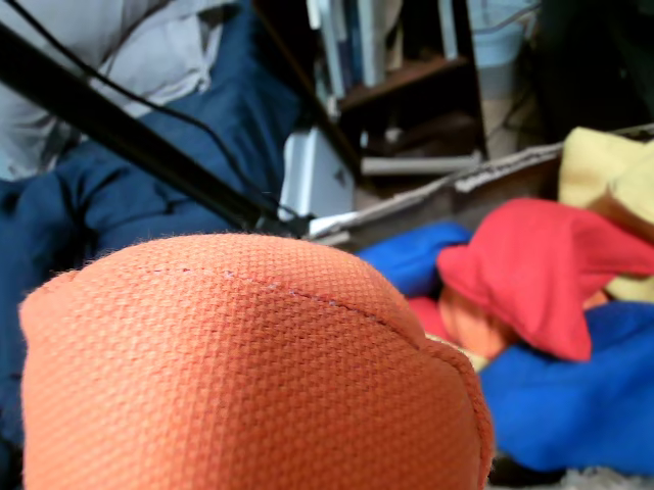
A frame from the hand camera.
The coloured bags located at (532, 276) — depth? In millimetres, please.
Roughly 136 millimetres from the viewpoint.
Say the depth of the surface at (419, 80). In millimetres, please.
Around 764 millimetres.
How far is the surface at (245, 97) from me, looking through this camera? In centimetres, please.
Somewhere near 69.6 centimetres.
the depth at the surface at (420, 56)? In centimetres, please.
Looks like 76.8 centimetres.
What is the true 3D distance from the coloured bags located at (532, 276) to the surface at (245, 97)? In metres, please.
Estimated: 0.681 metres.
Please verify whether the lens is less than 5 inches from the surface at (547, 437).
no
